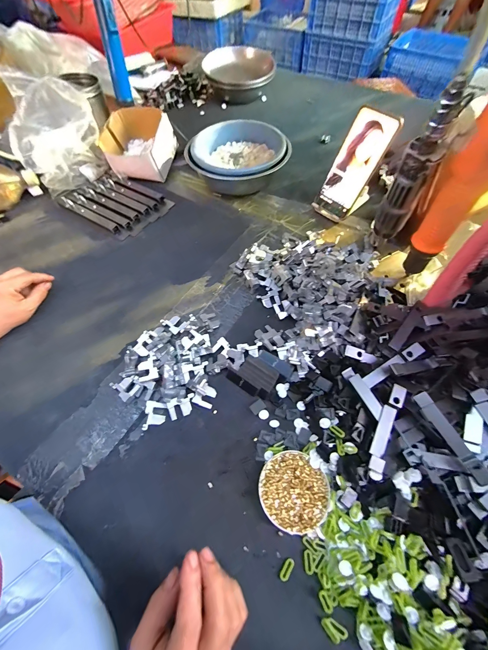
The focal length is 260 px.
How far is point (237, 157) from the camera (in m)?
0.54
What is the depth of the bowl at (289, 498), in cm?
28.9
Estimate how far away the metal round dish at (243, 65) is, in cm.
74.5
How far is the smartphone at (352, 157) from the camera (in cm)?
46.5
